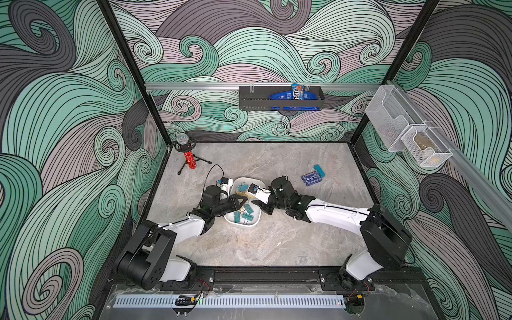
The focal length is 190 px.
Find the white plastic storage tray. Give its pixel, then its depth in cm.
(250, 214), 92.0 cm
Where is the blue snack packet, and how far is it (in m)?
(298, 89), 0.921 m
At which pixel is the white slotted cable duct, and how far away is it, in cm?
(156, 301), 71.0 cm
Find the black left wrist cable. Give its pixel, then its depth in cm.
(204, 185), 69.3 cm
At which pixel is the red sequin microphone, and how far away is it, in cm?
(184, 144), 87.7 cm
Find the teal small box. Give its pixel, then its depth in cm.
(321, 173), 106.8 cm
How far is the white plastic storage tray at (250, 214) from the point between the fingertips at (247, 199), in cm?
10.0
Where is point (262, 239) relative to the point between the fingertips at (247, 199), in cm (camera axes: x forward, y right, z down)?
-1.6, 6.7, 17.6
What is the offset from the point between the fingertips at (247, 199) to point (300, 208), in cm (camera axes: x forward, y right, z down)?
-24.2, 17.7, -2.0
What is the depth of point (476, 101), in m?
0.589
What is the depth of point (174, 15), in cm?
76.5
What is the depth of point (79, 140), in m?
0.632
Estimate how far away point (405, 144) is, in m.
0.734
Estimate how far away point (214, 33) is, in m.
0.814
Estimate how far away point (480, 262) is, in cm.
57.9
